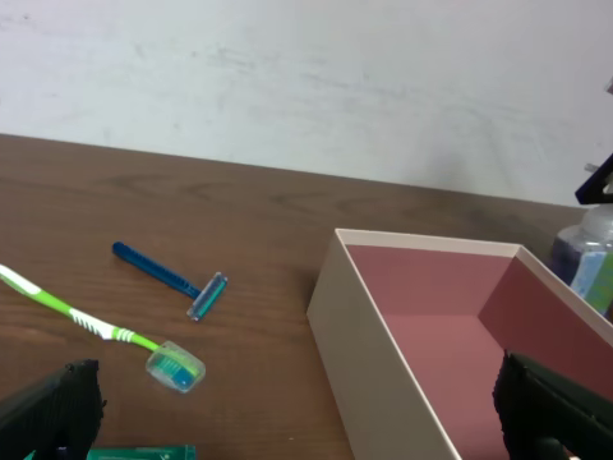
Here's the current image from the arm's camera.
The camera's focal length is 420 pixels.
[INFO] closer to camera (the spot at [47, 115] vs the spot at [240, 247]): The spot at [240, 247]
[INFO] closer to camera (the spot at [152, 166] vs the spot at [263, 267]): The spot at [263, 267]
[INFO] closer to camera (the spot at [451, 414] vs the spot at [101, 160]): The spot at [451, 414]
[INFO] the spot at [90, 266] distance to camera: 0.36 metres
